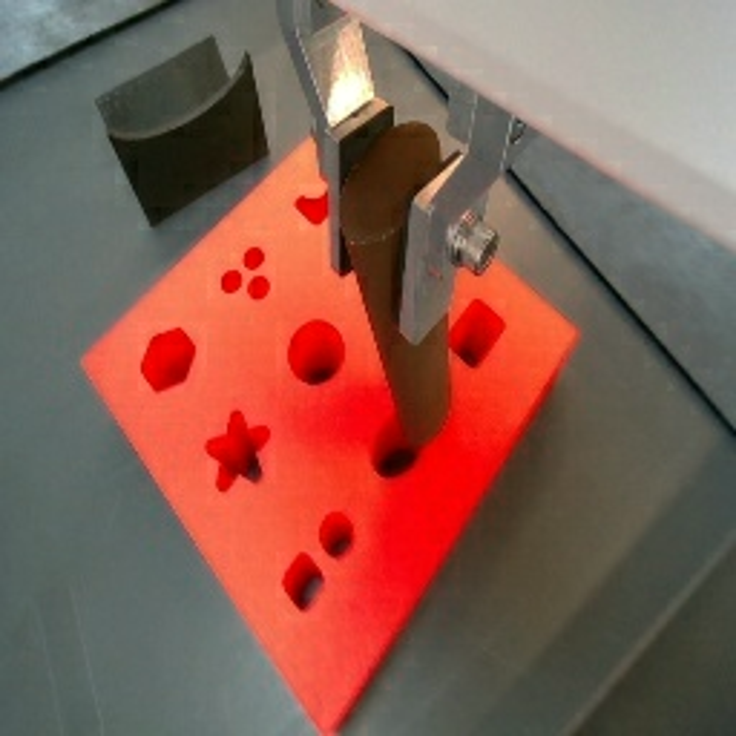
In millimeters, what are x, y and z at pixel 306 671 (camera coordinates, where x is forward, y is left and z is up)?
(220, 26, -111)

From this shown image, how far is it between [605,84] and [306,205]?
292 mm

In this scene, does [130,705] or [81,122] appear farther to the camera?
[81,122]

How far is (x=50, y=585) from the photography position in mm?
288

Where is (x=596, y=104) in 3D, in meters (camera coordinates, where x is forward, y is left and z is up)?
(0.064, -0.034, 0.029)

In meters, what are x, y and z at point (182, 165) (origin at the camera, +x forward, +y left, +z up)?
(0.379, 0.150, 0.131)

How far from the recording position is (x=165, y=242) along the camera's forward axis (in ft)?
1.275

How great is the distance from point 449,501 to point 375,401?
0.203 feet

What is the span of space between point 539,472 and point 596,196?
0.578 feet

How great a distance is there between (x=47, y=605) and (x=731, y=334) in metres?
0.471

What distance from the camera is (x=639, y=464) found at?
30.1 cm

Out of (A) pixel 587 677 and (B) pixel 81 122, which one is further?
(B) pixel 81 122

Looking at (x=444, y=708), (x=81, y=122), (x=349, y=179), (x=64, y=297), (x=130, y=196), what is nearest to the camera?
(x=349, y=179)

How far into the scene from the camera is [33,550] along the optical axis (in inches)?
11.65

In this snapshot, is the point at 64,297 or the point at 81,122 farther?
the point at 81,122

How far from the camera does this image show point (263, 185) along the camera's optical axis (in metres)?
0.339

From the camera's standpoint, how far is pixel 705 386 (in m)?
0.313

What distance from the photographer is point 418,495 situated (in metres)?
0.250

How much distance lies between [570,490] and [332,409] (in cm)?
16.4

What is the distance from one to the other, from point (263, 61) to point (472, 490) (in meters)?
0.405

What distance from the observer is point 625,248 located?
1.120 feet

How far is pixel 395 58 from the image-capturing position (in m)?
0.463

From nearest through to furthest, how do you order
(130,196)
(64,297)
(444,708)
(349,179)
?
(349,179) → (444,708) → (64,297) → (130,196)
